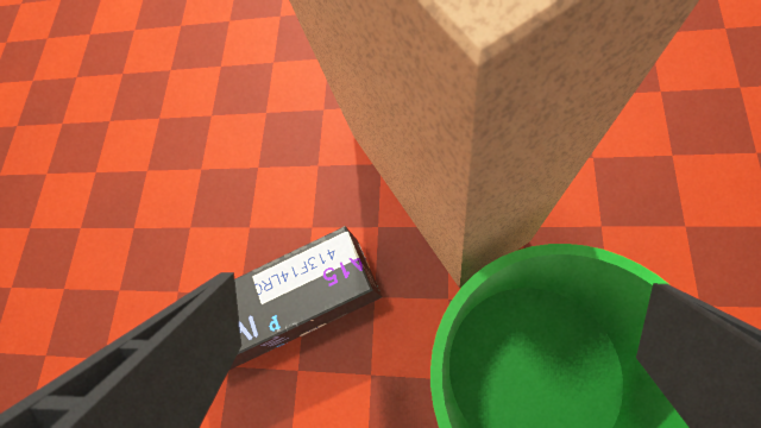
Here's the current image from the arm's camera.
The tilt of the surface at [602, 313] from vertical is 3 deg.
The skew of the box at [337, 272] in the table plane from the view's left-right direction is 24 deg.
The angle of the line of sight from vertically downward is 20 deg.
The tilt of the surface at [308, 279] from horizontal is 0 deg.
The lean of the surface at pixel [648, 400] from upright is 2 deg.
